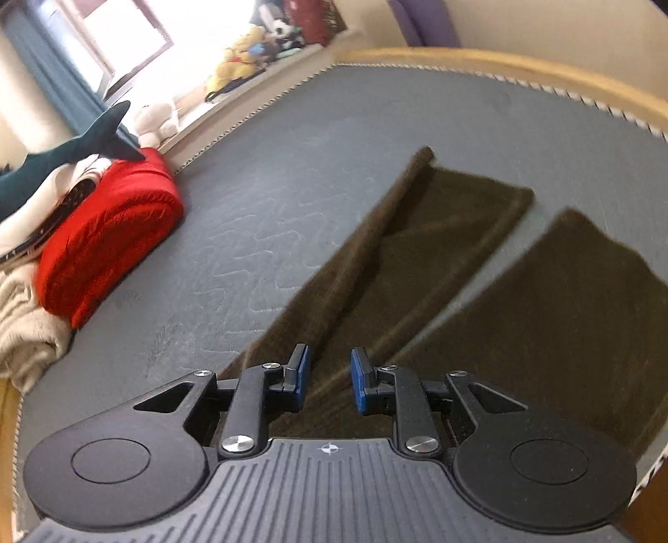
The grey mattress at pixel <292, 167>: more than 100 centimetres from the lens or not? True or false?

false

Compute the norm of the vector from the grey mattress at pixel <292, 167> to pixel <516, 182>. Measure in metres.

Roughly 0.466 metres in a straight line.

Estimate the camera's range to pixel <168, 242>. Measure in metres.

Maybe 0.783 metres.

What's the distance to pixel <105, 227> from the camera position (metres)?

Its depth is about 0.668 metres.

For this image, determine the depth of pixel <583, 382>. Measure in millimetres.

That's 178 millimetres.

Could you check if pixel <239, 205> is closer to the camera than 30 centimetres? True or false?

false

